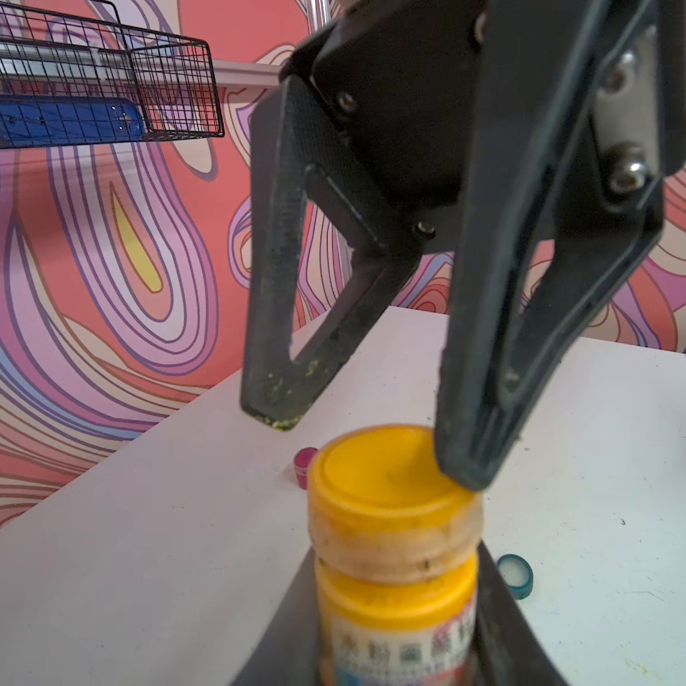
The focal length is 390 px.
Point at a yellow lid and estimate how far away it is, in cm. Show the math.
Pixel: (379, 487)
Endpoints: (309, 506), (480, 501)
Apparent size = √((480 − 309)² + (506 − 501)²) = 171 px
Real size ≈ 3.1 cm
Distance from the camera = focal length × real size ÷ apparent size = 390 × 3.1 ÷ 171 = 7.1 cm
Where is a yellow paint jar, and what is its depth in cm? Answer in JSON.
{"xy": [395, 522], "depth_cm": 6.3}
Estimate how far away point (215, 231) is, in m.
0.662
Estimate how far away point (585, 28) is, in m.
0.060
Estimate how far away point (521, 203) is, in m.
0.062
